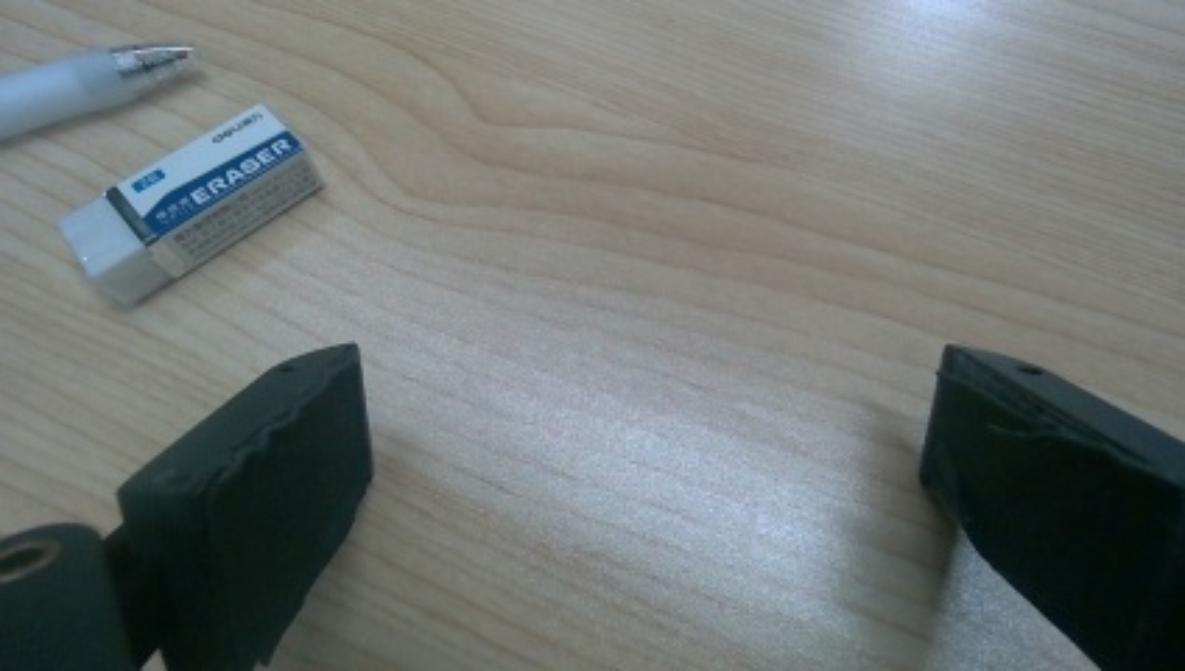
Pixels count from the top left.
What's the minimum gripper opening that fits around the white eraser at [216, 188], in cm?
about 2 cm
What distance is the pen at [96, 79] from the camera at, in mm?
about 131 mm
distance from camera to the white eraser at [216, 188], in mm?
about 113 mm
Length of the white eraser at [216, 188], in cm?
about 4 cm
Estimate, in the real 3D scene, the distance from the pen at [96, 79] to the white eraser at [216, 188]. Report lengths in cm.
about 5 cm
